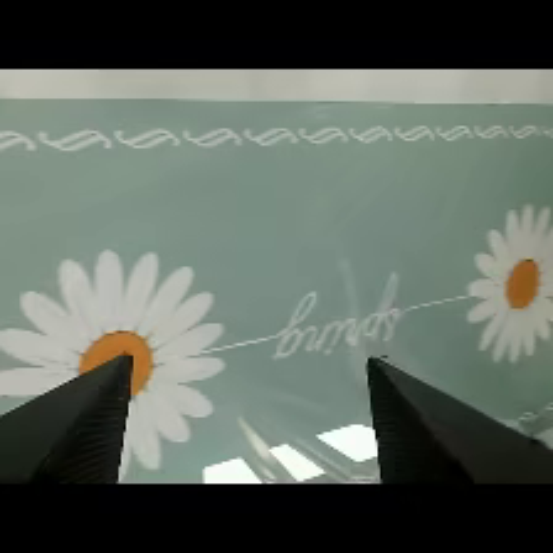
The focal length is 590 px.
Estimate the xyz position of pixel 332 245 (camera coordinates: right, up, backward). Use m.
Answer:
(0.044, 0.024, -0.355)

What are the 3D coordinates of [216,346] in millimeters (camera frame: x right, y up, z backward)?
(-23, -33, -326)

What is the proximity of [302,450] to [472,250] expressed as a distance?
18.3cm

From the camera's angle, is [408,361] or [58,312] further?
[408,361]

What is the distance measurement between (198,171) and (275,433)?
160 mm

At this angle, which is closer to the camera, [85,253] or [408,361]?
[85,253]

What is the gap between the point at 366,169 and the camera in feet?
1.176

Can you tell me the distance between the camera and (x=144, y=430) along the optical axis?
311 mm

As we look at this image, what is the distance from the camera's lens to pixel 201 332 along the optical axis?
0.320 metres

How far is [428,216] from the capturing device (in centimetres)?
38.9

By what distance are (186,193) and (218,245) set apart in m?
0.033

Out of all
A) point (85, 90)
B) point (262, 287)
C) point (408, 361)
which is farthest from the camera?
point (408, 361)

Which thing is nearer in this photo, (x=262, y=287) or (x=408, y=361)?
(x=262, y=287)

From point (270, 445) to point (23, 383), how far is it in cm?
14.8

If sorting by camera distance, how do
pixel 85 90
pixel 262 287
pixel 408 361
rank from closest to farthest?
pixel 85 90 < pixel 262 287 < pixel 408 361

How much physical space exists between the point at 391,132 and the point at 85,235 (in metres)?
0.195

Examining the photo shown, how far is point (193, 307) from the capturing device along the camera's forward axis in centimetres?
31.6

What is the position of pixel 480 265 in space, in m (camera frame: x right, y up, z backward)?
(0.158, 0.015, -0.421)

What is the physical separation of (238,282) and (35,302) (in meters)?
0.106

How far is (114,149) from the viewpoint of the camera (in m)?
0.285

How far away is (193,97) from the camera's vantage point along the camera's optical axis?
0.982ft

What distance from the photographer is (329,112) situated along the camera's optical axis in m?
0.339

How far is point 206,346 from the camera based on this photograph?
32.3cm
